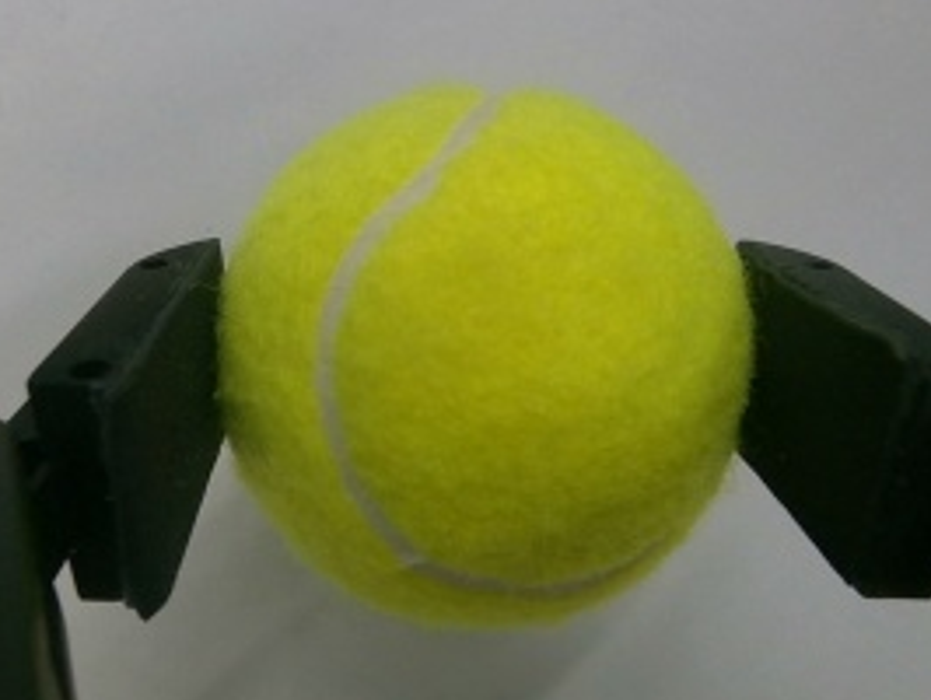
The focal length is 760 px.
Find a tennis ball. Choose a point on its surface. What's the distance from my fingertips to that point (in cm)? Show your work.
Where the fingertips would meet: at (459, 327), depth ≈ 10.8 cm
Tennis ball: at (484, 316), depth ≈ 8.4 cm
Forward = object depth - fingertip depth = 8.4 - 10.8 = -2.4 cm
Right of the fingertips ≈ 0.2 cm
Down from the fingertips ≈ 0.0 cm
Straight-line distance = √(forward² + right² + down²) = √((-2.4)² + 0.2² + 0.0²) = 2.4 cm
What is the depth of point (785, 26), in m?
0.200
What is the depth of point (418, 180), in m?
0.087
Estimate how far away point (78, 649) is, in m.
0.125
